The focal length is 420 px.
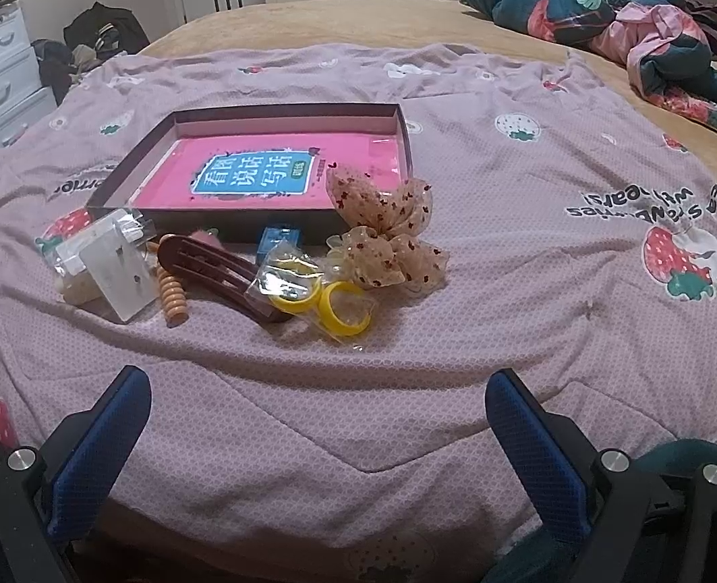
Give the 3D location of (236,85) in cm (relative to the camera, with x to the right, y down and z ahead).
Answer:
(-19.3, -33.1, 58.7)

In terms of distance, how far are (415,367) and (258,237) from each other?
171 millimetres

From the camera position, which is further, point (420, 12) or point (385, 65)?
point (420, 12)

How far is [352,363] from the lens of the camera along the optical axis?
250 millimetres

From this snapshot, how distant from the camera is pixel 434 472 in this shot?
215 mm

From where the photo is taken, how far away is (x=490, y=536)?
207mm

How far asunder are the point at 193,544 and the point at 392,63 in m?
0.735

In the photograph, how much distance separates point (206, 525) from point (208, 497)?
0.021 metres

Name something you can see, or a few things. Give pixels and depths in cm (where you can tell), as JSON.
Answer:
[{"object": "shallow dark box", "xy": [397, 130]}, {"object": "dotted bow scrunchie", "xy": [386, 235], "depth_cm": 28.1}, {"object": "maroon hair clip", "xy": [220, 272], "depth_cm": 28.8}, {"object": "small blue box", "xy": [278, 240], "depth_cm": 30.8}, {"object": "beige spiral hair tie", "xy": [173, 299]}]

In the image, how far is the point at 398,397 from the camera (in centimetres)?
24.1

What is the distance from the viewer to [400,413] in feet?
0.759

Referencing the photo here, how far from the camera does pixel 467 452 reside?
219 mm

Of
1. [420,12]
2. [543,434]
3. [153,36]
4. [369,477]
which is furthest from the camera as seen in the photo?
[153,36]

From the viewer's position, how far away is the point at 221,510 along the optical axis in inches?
8.10

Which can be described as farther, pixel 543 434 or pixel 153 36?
pixel 153 36

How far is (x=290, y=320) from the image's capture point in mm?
284

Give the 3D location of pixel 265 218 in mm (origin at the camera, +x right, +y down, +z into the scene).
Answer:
(-74, -58, 319)

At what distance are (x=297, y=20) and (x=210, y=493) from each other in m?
1.322
